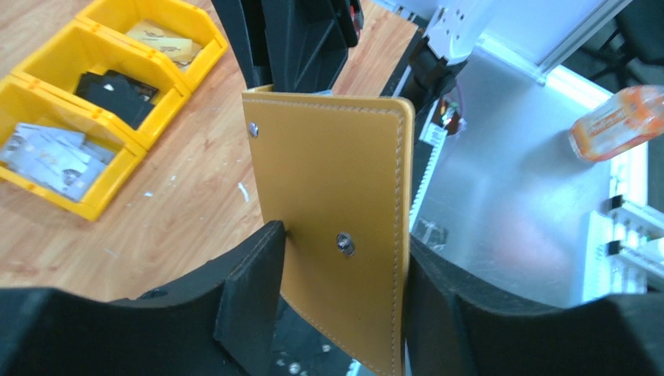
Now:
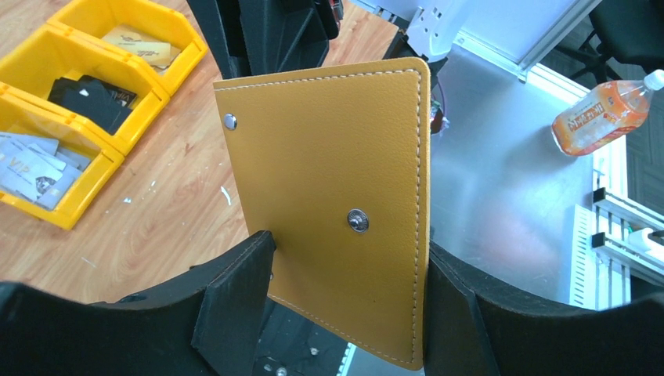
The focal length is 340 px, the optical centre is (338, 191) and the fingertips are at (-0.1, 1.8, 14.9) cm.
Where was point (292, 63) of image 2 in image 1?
[311, 72]
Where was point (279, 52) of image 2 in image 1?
[300, 62]
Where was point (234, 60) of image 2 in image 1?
[258, 70]
